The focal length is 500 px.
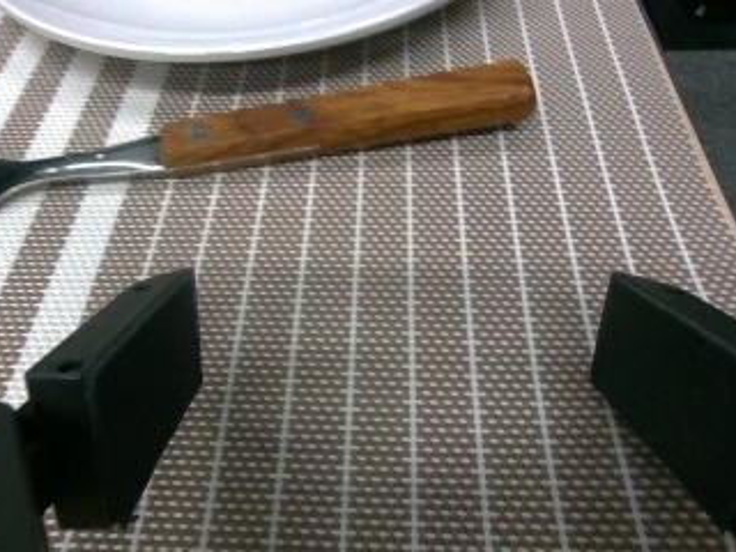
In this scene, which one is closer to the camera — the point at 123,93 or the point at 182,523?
the point at 182,523

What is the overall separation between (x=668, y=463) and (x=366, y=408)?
0.171ft

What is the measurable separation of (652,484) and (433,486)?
4.1 centimetres

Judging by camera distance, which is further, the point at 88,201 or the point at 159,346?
the point at 88,201

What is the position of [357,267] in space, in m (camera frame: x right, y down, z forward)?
(-0.003, -0.002, 0.119)

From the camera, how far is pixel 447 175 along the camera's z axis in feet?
0.438

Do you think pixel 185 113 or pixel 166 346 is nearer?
pixel 166 346

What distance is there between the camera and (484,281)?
11.7cm

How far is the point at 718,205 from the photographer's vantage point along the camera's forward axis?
0.128 meters

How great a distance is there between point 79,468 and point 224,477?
0.039m

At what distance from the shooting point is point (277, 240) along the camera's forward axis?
124 millimetres

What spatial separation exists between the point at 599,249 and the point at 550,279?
0.050 feet

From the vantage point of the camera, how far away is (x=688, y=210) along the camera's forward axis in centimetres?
12.7

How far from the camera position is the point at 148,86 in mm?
153

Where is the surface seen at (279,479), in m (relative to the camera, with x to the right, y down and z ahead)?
(-0.017, 0.039, 0.096)

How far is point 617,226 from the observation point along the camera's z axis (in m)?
0.125

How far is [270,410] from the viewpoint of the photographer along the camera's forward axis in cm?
10.2
